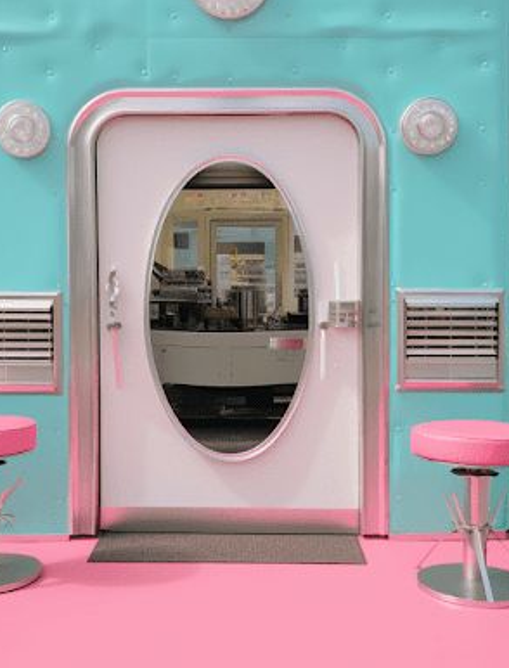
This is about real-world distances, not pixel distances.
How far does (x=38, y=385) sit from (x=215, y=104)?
1498 mm

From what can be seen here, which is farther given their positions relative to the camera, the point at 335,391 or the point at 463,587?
the point at 335,391

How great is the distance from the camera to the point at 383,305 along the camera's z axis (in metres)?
3.94

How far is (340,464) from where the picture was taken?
402 centimetres

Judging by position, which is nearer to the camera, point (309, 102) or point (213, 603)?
point (213, 603)

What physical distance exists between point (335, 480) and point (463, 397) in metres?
0.70

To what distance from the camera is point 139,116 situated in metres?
3.89

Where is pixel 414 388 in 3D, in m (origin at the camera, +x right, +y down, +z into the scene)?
(0.72, 0.25, 3.94)

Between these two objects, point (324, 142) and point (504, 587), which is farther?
point (324, 142)

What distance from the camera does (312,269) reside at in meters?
3.99

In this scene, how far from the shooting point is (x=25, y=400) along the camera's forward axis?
154 inches

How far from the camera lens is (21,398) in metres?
3.91

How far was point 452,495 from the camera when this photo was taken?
3418 mm

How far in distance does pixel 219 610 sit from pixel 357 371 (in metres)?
1.32

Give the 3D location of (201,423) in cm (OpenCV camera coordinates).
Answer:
(-25, 41, 401)

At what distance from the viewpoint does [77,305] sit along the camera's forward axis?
12.8ft

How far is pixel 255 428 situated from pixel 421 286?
994mm

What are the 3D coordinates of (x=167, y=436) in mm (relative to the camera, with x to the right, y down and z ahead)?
(-407, 478, 4002)

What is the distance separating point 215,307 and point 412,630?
1.67 meters

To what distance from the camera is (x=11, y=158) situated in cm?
384

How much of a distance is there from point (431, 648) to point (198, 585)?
970 mm
